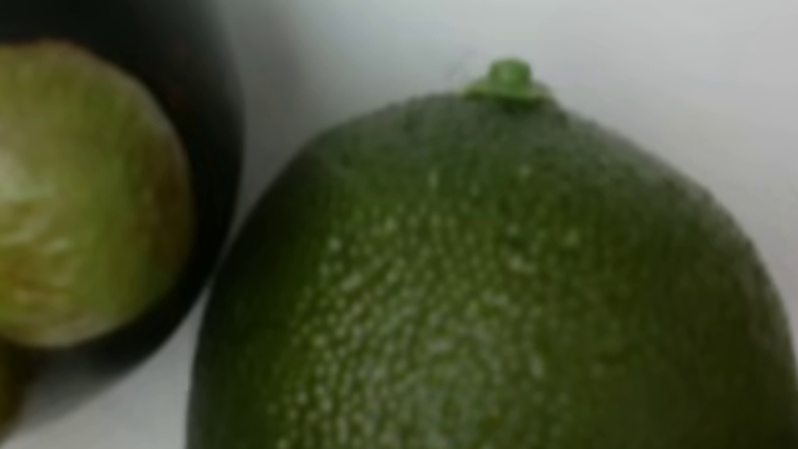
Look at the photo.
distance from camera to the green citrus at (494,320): 77 mm
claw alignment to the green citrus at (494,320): right 11 mm; up 33 mm
